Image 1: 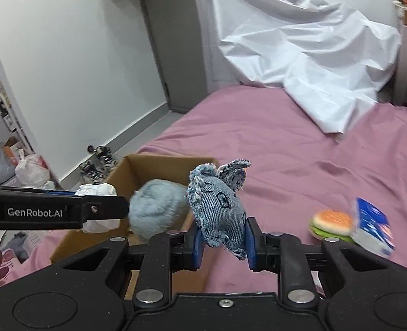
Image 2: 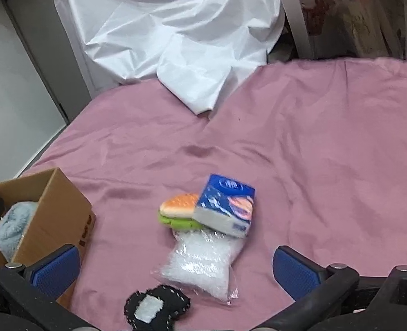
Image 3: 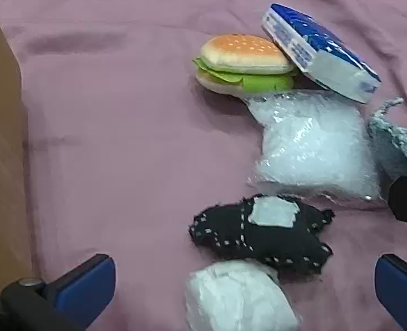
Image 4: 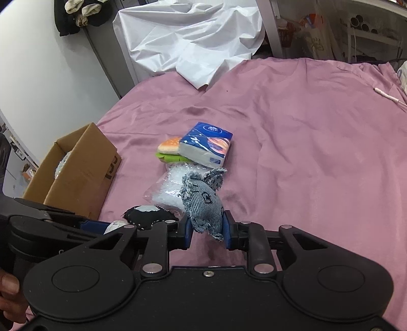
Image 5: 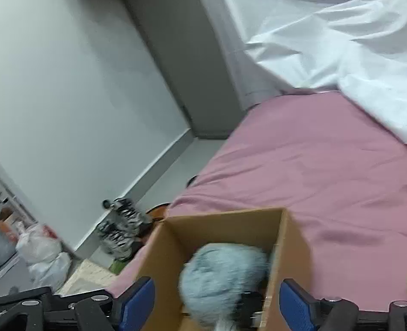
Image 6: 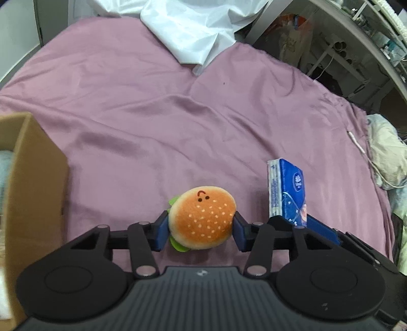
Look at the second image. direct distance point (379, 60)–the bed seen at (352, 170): 29.7 centimeters.
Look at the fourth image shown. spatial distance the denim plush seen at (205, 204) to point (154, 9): 87.8 centimeters.
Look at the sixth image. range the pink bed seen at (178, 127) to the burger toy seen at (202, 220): 13.2 centimeters.
